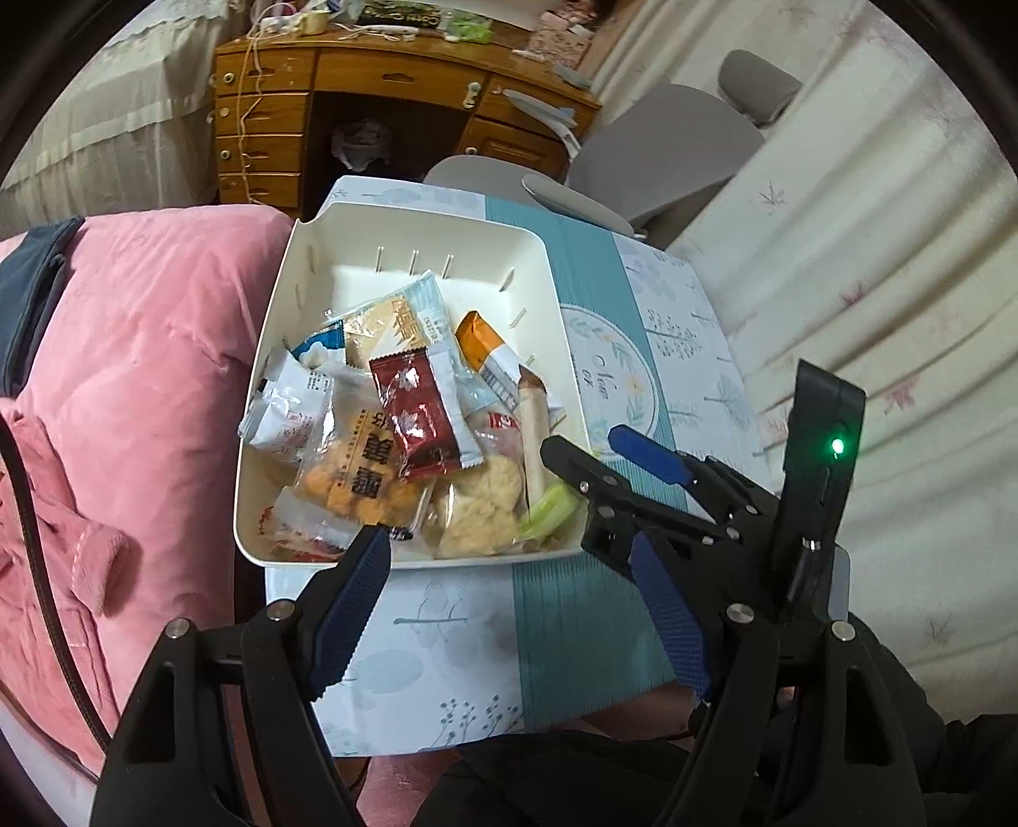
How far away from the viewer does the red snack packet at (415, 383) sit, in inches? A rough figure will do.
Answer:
The red snack packet at (415, 383) sits about 9 in away.
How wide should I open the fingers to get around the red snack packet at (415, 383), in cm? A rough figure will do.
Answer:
It's about 4 cm across.
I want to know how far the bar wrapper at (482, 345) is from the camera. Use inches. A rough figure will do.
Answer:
The bar wrapper at (482, 345) sits about 13 in away.
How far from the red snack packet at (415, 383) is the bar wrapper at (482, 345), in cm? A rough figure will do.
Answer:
~12 cm
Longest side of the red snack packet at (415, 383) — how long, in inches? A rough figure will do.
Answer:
Best guess, 3 in.
